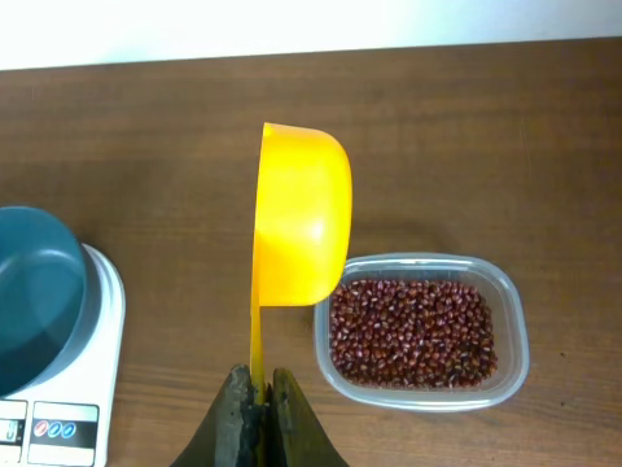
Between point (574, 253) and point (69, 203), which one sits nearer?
point (574, 253)

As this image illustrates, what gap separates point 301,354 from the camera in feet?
1.343

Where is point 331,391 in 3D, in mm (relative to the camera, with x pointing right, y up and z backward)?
(18, -147, -397)

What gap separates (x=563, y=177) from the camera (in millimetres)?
468

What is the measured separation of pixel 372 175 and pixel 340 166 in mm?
361

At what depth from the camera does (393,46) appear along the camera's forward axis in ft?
1.750

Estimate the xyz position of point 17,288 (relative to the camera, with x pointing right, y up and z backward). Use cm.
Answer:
(-29.7, -5.6, -39.5)

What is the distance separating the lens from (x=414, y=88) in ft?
1.681

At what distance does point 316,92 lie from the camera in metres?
0.515

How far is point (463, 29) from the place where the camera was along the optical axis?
1.675 feet

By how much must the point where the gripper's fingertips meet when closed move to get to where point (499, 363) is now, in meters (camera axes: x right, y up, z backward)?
(0.161, -0.071, -0.262)

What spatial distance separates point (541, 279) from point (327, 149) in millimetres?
383

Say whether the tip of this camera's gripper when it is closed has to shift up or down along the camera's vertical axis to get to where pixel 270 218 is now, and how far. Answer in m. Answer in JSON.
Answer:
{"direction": "up", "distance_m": 0.039}

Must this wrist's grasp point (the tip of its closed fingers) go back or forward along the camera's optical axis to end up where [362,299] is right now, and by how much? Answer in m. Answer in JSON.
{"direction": "forward", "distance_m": 0.284}

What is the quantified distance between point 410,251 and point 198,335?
0.232m

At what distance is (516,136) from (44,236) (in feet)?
1.663

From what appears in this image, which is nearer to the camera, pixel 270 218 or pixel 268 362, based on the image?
pixel 270 218

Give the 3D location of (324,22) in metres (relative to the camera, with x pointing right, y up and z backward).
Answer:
(0.015, 0.246, -0.493)

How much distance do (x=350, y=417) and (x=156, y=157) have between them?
1.167 ft

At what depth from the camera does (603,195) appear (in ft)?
1.511

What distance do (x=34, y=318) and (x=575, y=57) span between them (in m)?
0.661

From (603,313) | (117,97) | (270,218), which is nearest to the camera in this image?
(270,218)

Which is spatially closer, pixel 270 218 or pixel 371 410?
pixel 270 218

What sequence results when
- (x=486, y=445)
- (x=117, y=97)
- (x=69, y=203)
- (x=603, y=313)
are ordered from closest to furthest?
(x=486, y=445) → (x=603, y=313) → (x=69, y=203) → (x=117, y=97)

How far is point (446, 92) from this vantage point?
50.9cm

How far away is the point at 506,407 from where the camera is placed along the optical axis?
39.1 cm

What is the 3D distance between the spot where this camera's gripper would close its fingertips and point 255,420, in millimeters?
17
